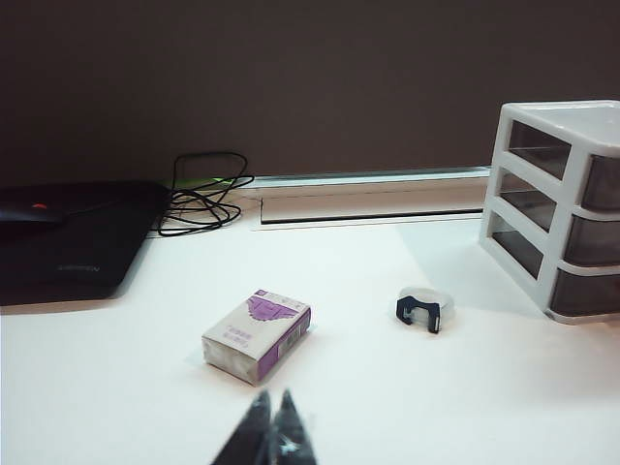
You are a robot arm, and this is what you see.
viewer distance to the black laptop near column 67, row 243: 47.1cm
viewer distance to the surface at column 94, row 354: 35.3cm
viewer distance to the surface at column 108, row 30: 55.2cm
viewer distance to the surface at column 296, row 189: 67.8cm
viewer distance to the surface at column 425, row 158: 68.3cm
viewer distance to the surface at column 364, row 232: 54.0cm
